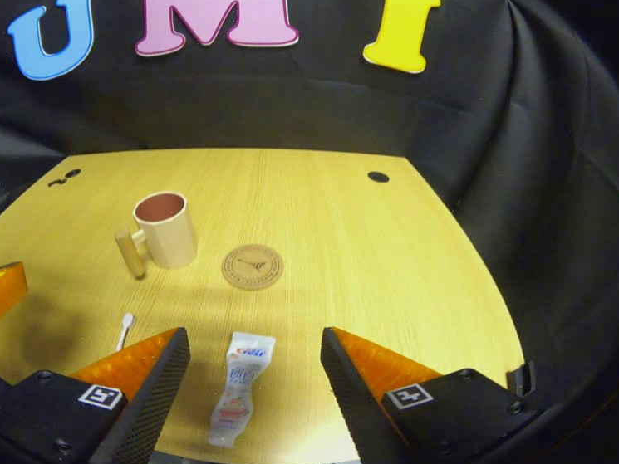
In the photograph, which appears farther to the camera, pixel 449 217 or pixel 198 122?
pixel 198 122

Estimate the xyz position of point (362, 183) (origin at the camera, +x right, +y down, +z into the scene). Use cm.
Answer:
(12.3, -12.1, 58.7)

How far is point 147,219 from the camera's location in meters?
0.32

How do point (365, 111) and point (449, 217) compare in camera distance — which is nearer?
point (449, 217)

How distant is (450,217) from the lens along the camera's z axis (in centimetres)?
51.7

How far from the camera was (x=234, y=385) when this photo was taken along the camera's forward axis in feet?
0.74

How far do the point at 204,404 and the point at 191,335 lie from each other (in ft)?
0.32

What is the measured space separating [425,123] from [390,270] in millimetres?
507

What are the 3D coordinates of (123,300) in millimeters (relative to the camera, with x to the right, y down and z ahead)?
(-241, 110, 284)

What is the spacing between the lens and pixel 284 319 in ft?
1.00

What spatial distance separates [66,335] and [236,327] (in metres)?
0.24

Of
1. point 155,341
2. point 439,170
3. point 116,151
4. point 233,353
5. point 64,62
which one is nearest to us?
point 155,341

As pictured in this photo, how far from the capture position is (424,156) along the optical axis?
0.73 m

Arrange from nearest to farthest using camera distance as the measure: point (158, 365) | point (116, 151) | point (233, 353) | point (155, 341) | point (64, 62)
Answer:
point (158, 365)
point (155, 341)
point (233, 353)
point (64, 62)
point (116, 151)

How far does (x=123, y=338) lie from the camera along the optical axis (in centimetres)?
23.8

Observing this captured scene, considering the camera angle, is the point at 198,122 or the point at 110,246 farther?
the point at 198,122

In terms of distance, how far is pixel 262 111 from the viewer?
59.0 cm

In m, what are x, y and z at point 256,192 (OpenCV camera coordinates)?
(-0.104, -0.090, 0.520)

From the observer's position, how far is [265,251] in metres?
0.39

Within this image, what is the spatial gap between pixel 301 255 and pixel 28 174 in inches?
40.95

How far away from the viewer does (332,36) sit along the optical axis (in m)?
0.44

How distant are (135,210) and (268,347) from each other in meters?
0.25

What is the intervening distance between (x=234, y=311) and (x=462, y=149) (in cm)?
79.5
